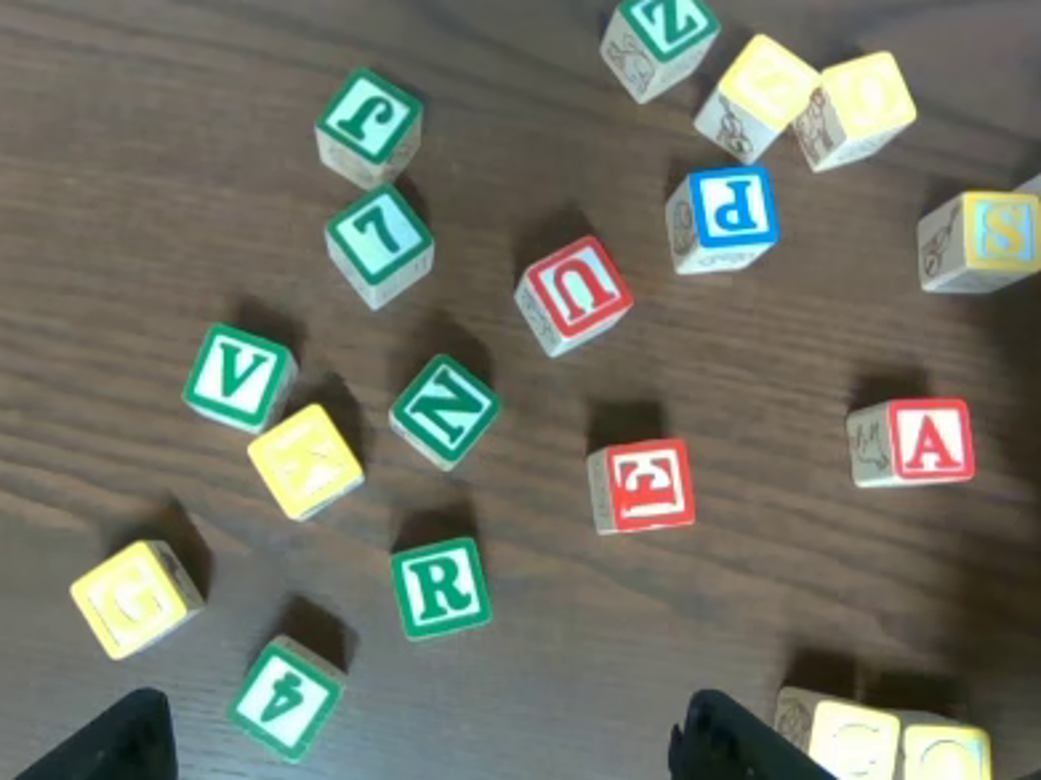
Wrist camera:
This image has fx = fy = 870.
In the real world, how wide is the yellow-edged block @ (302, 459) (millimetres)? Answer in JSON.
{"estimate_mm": 29}

